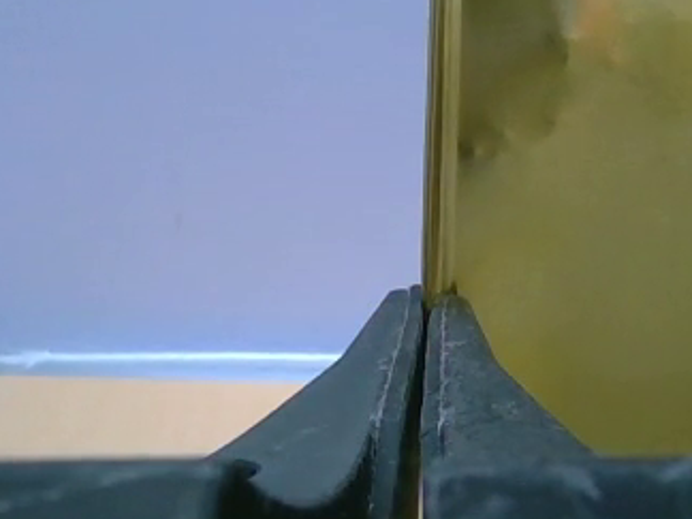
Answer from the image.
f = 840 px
**Question:** What distance is point (372,11) from the camera at?
**Answer:** Around 57.7 cm.

**Question:** Between point (336,381) and point (30,274), which is nearer the lens?
**Answer:** Point (336,381).

**Question:** how far between point (372,11) and point (161,208)
**Answer:** Around 23.0 cm.

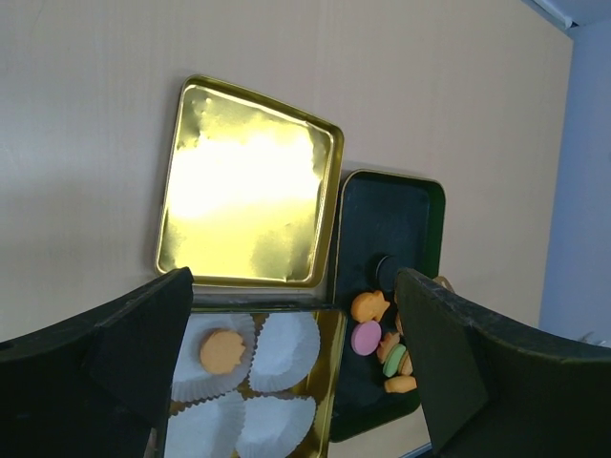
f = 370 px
**Question:** What distance is point (151,275) from the camera at?
**Answer:** Around 31.3 cm.

**Question:** Between point (116,174) and point (352,103), which is nearer the lens?
**Answer:** Point (116,174).

**Question:** how far between point (352,103) and point (420,305)
**Answer:** Around 34.3 cm.

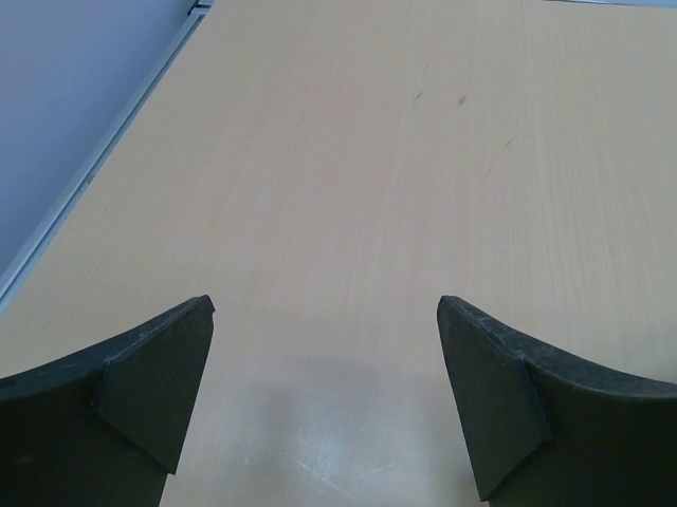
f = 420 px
**Question:** What distance is point (187,484) from the camera at?
**Answer:** Around 18.7 cm.

**Question:** Between point (34,263) and point (181,121), which is nearer the lens?
**Answer:** Point (34,263).

**Question:** how far between point (438,57) and point (40,48)
**Answer:** Around 29.9 cm.

